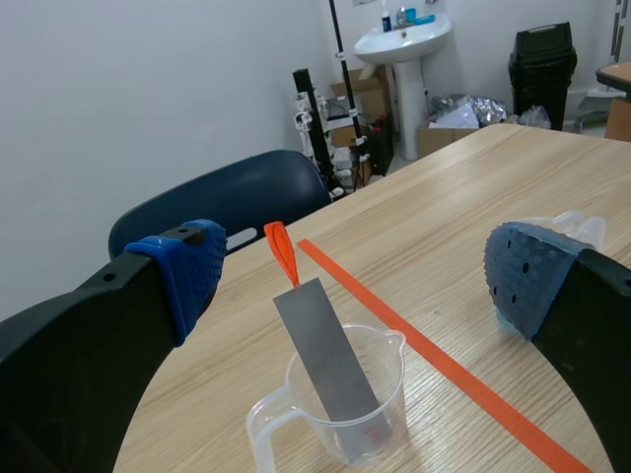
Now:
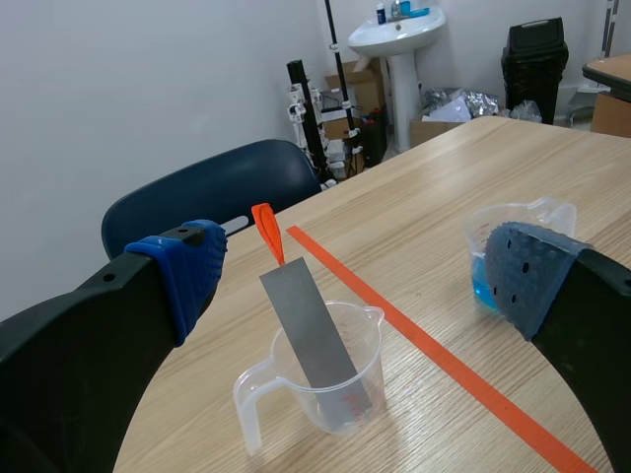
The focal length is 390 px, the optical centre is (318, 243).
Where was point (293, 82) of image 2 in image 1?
[299, 90]
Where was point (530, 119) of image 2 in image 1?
[539, 125]
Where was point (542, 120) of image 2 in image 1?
[551, 126]
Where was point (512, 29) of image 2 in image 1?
[519, 34]
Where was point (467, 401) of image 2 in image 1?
[495, 431]
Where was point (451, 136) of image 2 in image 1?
[463, 145]
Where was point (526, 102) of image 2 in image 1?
[535, 108]
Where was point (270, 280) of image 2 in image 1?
[284, 302]
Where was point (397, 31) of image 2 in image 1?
[403, 38]
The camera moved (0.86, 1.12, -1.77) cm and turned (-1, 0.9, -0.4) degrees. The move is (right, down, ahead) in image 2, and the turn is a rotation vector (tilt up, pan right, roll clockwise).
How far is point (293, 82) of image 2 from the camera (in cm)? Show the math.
Match in image 1: (299, 90)
Lens distortion: small
Corrected for the turn = (299, 90) rotated by (1, -0.9, 0.4) degrees = (294, 82)
Parallax in x = 294 - 293 = 1 px, too small to triangulate
Estimated depth ≈ 193.2 cm
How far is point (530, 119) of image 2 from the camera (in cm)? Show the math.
Match in image 1: (539, 125)
Lens distortion: small
Corrected for the turn = (539, 125) rotated by (1, -0.9, 0.4) degrees = (533, 120)
Parallax in x = 533 - 530 = 3 px, too small to triangulate
Estimated depth ≈ 217.0 cm
